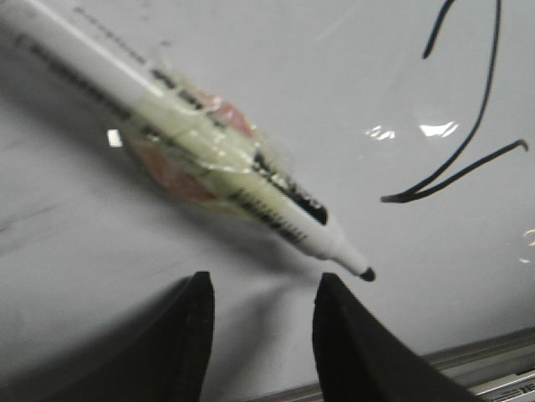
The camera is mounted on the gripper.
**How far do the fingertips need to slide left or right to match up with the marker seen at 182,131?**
Should be 0.7 inches left.

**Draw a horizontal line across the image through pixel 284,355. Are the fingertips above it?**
Yes.

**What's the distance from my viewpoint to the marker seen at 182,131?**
3.5 inches or so.

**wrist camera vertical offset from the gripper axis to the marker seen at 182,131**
Target offset 2.0 inches up.

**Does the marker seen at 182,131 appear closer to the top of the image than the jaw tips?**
Yes.

